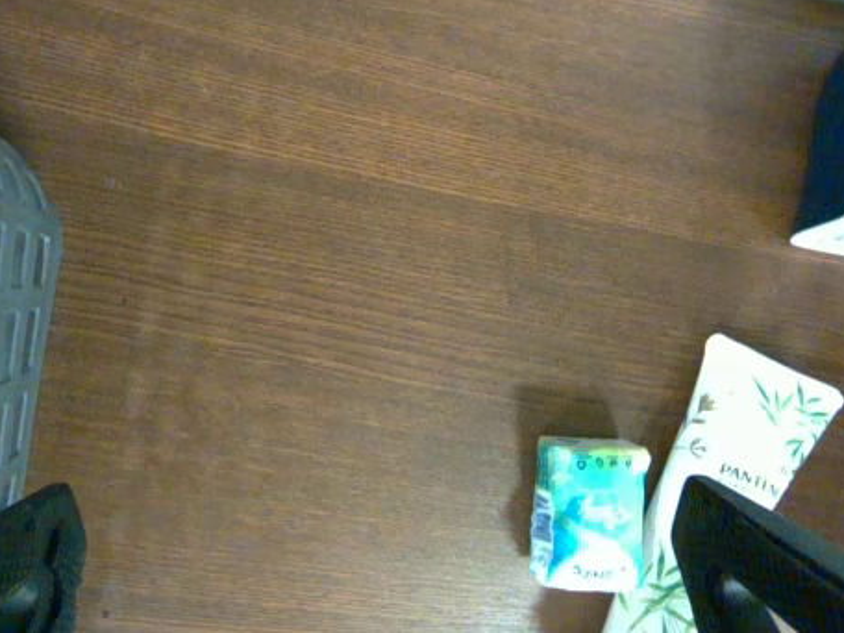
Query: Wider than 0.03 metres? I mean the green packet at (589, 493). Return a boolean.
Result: True
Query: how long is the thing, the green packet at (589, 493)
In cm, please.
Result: 7.5 centimetres
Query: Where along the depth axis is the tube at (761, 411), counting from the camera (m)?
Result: 0.310 metres
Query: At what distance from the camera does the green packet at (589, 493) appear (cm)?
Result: 29.8 centimetres
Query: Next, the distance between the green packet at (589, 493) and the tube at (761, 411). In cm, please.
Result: 10.2 centimetres
